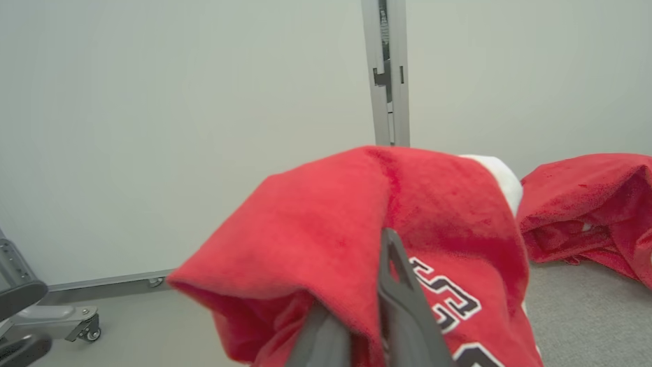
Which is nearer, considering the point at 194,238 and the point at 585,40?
the point at 585,40

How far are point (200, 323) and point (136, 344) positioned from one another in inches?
5.84

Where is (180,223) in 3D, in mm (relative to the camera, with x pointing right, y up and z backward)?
(-357, -99, -868)

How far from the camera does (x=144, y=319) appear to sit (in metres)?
0.874

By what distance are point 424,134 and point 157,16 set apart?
0.588 meters

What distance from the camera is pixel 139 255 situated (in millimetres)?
905

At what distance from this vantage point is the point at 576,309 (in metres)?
0.258

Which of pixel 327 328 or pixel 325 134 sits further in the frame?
pixel 325 134

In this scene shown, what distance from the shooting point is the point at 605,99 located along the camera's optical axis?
0.724 metres

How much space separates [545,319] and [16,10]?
985 mm

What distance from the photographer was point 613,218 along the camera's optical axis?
265 millimetres

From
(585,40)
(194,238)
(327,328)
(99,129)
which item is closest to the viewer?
(327,328)

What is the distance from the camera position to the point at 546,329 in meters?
0.255

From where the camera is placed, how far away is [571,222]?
29.0 cm

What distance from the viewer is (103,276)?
3.056 ft

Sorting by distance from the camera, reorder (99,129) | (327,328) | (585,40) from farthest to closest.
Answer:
(99,129), (585,40), (327,328)

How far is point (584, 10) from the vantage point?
2.169ft

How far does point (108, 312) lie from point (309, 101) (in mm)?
768

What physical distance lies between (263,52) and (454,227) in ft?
2.244

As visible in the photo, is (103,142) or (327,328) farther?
(103,142)

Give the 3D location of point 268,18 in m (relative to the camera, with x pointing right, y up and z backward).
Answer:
(-0.109, 0.318, -0.696)

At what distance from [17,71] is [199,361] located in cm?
69.8

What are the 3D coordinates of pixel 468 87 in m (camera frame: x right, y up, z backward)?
(0.306, 0.205, -0.729)
